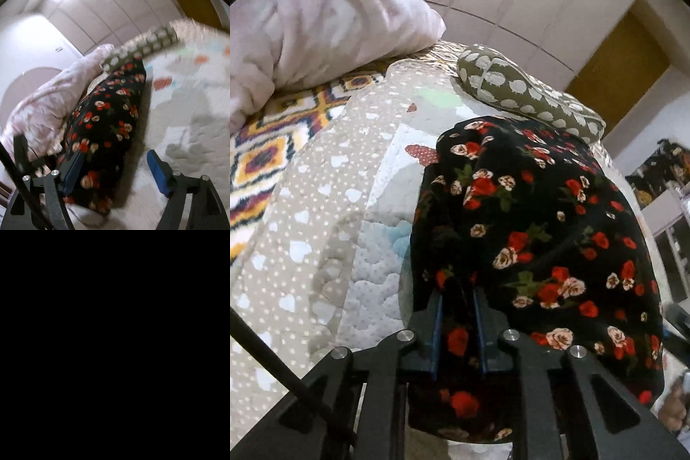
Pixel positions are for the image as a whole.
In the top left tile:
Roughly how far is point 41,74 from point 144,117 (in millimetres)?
1658

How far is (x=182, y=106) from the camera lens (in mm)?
192

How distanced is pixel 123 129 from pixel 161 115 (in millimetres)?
90

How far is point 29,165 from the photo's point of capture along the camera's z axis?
17.7cm

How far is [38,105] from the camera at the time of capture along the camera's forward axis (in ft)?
1.56

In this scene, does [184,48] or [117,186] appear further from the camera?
[184,48]

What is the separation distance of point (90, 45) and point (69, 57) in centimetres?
50.4

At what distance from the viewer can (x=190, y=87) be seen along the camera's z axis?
206mm

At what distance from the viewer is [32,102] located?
18.32 inches

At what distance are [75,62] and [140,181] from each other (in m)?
0.78

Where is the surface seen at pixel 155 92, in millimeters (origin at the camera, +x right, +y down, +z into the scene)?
(106, -60, 268)

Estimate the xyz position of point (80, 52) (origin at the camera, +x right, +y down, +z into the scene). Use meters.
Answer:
(-0.761, -1.380, 2.039)

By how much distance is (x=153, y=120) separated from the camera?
21.8 centimetres

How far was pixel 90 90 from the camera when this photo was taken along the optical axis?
638 mm

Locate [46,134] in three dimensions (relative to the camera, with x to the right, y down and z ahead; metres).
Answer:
(-0.385, 0.102, 0.519)

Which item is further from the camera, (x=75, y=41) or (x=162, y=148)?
(x=75, y=41)

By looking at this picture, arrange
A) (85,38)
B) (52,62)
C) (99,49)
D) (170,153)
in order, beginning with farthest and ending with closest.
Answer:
(85,38) > (52,62) > (99,49) > (170,153)

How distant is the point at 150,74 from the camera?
1.118ft

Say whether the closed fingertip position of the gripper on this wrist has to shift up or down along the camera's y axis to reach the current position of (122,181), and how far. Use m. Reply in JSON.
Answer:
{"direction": "down", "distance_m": 0.074}

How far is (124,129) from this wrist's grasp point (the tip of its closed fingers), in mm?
63

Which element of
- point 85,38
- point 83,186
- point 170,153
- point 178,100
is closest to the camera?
point 83,186

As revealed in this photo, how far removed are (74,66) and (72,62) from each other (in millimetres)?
1530

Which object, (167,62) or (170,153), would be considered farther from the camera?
(167,62)

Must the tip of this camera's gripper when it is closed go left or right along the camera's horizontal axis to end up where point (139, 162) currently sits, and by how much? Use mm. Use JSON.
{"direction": "right", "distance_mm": 43}

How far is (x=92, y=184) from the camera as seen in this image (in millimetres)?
120

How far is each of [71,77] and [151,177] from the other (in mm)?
635

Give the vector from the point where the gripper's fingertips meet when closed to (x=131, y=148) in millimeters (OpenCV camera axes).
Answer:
(31, 22, 79)
